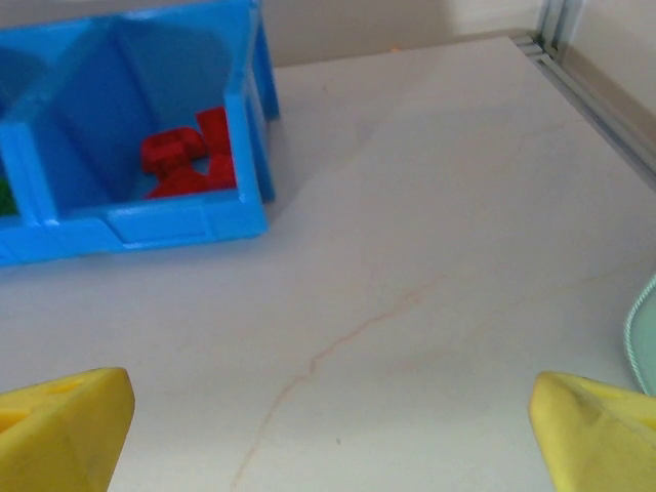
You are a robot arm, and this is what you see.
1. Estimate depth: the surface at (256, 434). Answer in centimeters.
22.1 cm.
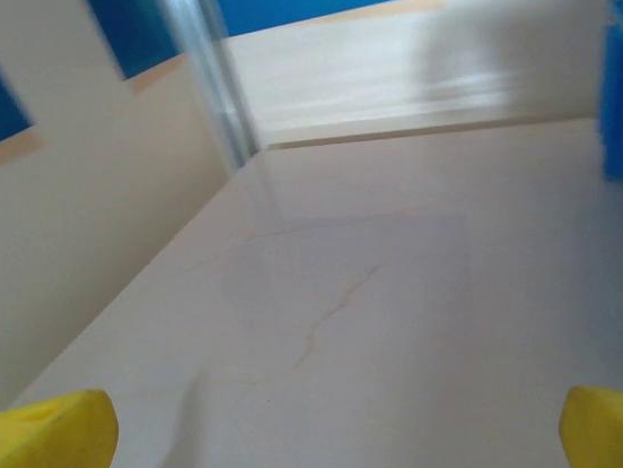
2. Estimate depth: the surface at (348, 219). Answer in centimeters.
36.2 cm.
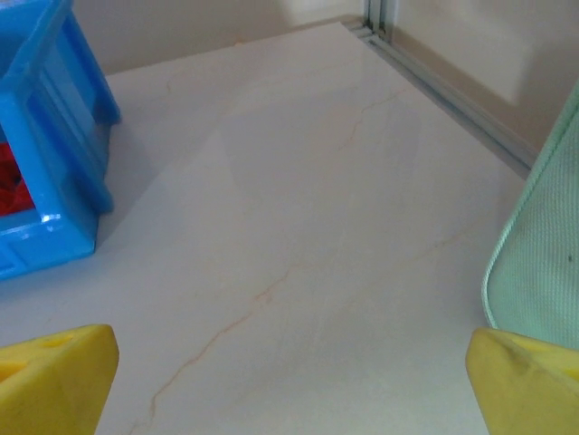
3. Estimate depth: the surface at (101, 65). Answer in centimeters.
47.4 cm.
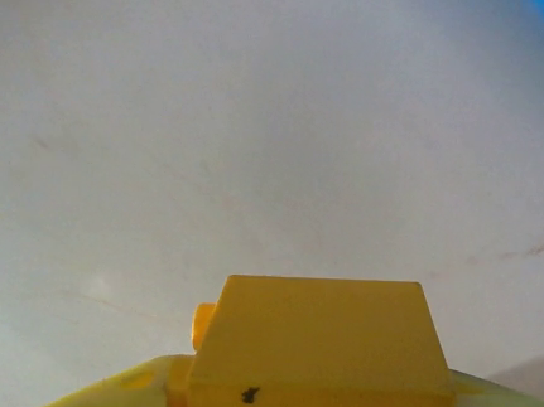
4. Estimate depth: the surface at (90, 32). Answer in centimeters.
13.2 cm.
